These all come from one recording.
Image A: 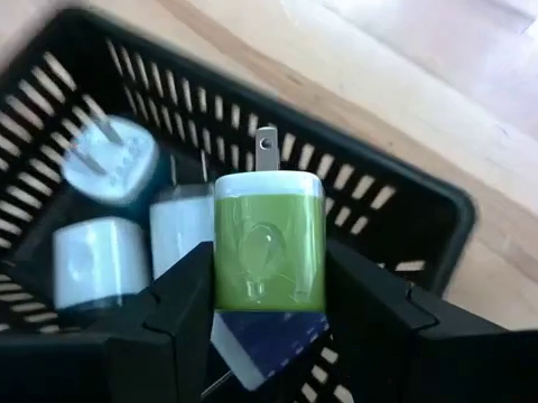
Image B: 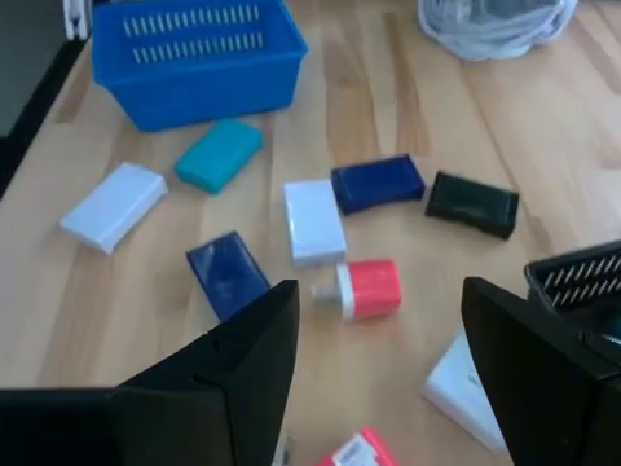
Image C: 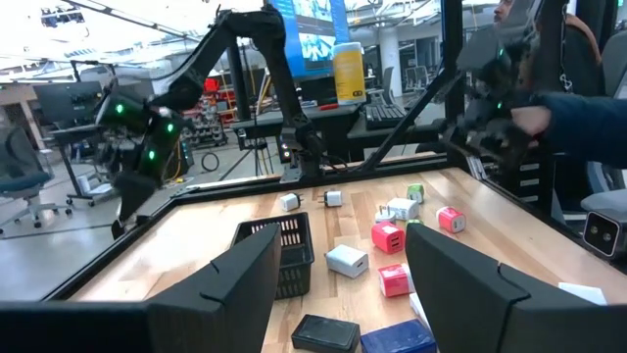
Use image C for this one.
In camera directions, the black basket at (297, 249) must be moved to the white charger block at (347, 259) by 2.7 inches to the right, 0.0 inches down and 2.3 inches back.
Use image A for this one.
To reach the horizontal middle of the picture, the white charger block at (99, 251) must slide right.
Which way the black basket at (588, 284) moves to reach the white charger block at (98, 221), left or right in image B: left.
